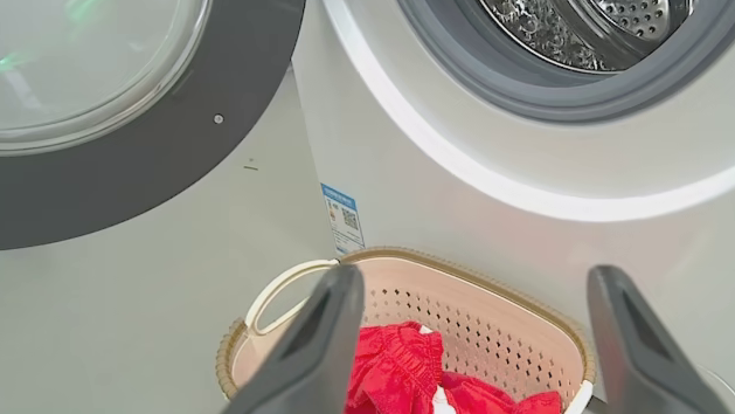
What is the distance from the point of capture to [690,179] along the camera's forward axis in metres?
0.374

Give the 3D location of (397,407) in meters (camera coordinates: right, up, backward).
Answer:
(0.024, -0.164, -0.455)

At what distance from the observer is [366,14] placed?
0.549 metres

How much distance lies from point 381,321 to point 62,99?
33.8cm

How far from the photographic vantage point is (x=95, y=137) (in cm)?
45.6

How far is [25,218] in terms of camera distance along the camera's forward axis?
0.461 metres

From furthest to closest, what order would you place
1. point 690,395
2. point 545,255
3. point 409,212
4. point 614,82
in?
point 409,212, point 545,255, point 614,82, point 690,395

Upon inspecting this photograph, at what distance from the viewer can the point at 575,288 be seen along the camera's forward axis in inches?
18.51

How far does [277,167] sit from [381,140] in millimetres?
531

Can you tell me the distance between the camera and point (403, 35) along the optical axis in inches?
20.77

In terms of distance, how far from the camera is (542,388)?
1.630 feet

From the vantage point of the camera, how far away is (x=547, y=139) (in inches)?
17.82

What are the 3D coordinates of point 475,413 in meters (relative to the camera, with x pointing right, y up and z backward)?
(0.094, -0.184, -0.486)

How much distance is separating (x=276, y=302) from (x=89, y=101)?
9.02 inches

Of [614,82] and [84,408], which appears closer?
[614,82]

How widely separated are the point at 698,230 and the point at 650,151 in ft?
0.216

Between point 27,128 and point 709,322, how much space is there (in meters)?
0.505

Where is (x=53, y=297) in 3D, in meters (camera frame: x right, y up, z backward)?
(-0.421, -0.125, -0.825)

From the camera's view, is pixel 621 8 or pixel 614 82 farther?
pixel 621 8

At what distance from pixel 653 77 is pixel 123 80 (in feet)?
1.217

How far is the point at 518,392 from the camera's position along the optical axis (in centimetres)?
52.5

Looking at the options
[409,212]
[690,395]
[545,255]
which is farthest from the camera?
[409,212]

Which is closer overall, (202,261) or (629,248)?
(629,248)
